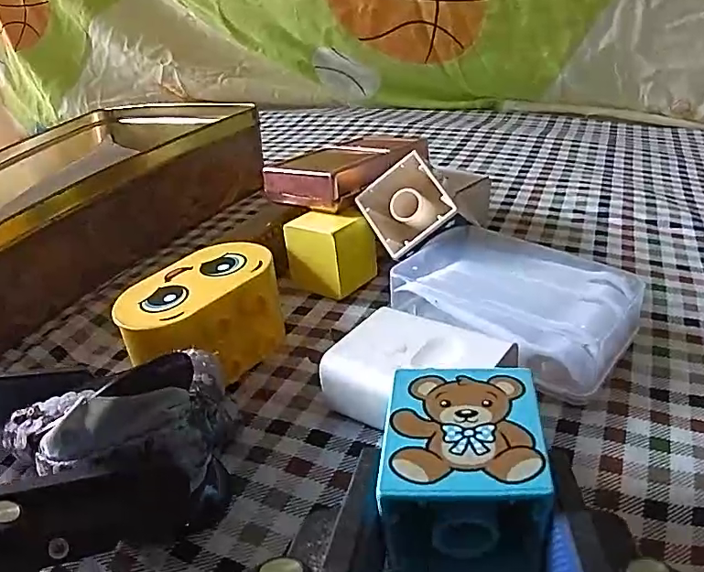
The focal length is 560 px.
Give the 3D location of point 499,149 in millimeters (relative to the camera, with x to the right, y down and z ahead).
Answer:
(106, -102, 396)

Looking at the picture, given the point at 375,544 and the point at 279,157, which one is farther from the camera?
the point at 279,157

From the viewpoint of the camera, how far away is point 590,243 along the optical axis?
0.831 ft

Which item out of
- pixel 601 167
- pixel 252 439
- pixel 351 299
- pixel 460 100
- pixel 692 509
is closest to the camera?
pixel 692 509

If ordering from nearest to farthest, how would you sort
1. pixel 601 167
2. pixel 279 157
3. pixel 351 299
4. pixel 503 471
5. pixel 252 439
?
1. pixel 503 471
2. pixel 252 439
3. pixel 351 299
4. pixel 601 167
5. pixel 279 157

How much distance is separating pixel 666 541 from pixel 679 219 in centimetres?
21.3

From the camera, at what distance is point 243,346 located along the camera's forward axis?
18.0 centimetres

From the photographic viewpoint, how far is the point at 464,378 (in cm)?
11.8

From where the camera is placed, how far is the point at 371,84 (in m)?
0.522

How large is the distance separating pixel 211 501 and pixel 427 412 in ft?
0.204

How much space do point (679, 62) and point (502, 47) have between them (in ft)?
0.518

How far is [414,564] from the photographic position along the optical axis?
10.2cm

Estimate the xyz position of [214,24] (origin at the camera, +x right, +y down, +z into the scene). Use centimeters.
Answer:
(-15.3, -27.1, 53.3)

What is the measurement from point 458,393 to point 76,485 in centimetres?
8.4

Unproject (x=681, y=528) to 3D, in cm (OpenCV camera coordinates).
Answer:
(7.9, 6.0, 11.2)

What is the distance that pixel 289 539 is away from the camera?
0.420ft

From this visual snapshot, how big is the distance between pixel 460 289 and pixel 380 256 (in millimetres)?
69

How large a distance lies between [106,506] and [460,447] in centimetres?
7.5

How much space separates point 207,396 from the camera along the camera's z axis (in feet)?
0.451

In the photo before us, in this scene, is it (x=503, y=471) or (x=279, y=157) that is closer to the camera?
(x=503, y=471)

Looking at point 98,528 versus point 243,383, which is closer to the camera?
point 98,528

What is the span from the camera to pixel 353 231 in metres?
0.220

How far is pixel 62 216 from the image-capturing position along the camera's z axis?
0.235 metres
